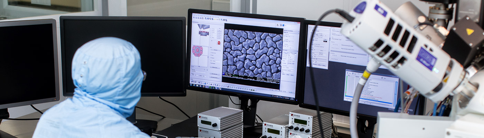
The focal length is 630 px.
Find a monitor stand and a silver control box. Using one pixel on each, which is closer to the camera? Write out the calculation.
Monitor stand: pixel (249, 112), depth ≈ 273.7 cm
Silver control box: pixel (308, 121), depth ≈ 245.2 cm
Depths: 245.2 < 273.7
Answer: silver control box
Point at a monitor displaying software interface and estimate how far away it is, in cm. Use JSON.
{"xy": [347, 75], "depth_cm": 244.4}
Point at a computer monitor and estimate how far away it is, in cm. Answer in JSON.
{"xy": [143, 37], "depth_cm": 265.2}
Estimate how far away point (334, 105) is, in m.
2.50
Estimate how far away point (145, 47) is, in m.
2.65
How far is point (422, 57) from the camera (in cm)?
178.2
